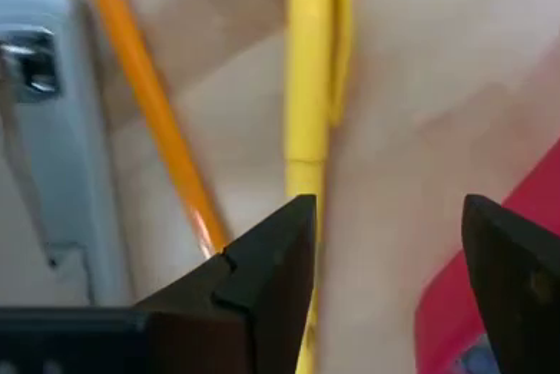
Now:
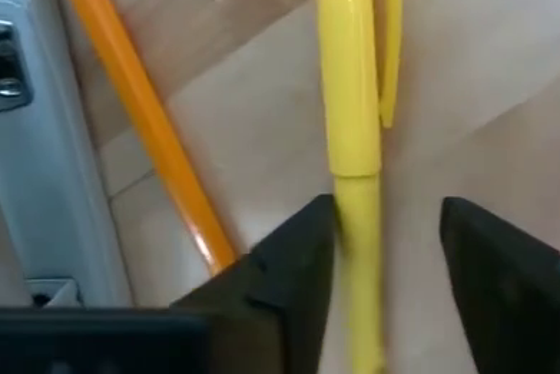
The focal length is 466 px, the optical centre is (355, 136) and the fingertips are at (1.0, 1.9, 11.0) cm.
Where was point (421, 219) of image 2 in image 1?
[361, 200]
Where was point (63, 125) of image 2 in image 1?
[84, 115]
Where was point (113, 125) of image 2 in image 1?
[122, 115]
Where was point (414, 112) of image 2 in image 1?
[361, 115]
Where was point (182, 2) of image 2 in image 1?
[191, 21]
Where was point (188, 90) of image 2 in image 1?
[191, 90]
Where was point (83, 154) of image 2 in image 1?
[97, 140]
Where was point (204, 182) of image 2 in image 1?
[199, 167]
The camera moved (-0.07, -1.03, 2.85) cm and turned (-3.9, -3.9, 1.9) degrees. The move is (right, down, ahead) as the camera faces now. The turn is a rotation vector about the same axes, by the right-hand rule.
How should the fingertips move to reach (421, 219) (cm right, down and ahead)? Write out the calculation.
Match in image 1: (361, 200)
Lens distortion: small
With the camera's turn undone = (361, 200) rotated by (3.9, 3.9, -1.9) degrees = (394, 167)
Shift in y = 167 - 219 = -52 px
Pixels from centre = 167 - 136 = 31 px
Depth = (focal length * move down - pixels from centre * move ahead) / shift = (466 * (-1.03) - 31 * 2.85) / (-52) = (-479.98 - 88.35) / (-52) = -568.33 / (-52) = 10.9 cm
Right of the camera = (x - centre x) * depth / focal length = (421 - 355) * 10.9 / 466 = 1.5 cm
Down from the camera = (y - centre y) * depth / focal length = (219 - 136) * 10.9 / 466 = 1.9 cm
From the fingertips = (right, down, depth) - fingertips = (1.5, 1.9, 10.9) - (1.0, 1.9, 11.0) = (0.5, 0.0, -0.1) cm
Would closing now pinch that exact spot? yes
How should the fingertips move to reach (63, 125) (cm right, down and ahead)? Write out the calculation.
Match in image 1: (84, 115)
Lens distortion: small
With the camera's turn undone = (84, 115) rotated by (3.9, 3.9, -1.9) degrees = (123, 93)
Shift in x = 123 - 63 = 60 px
Pixels from centre = 123 - 355 = -232 px
Depth = (focal length * move right - pixels from centre * move ahead) / shift = (466 * (-0.07) - (-232) * 2.85) / 60 = (-32.62 - (-661.2)) / 60 = 628.58 / 60 = 10.5 cm
Right of the camera = (x - centre x) * depth / focal length = (63 - 355) * 10.5 / 466 = -6.6 cm
Down from the camera = (y - centre y) * depth / focal length = (125 - 136) * 10.5 / 466 = -0.2 cm
From the fingertips = (right, down, depth) - fingertips = (-6.6, -0.2, 10.5) - (1.0, 1.9, 11.0) = (-7.6, -2.1, -0.5) cm
Would closing now pinch that exact spot? no
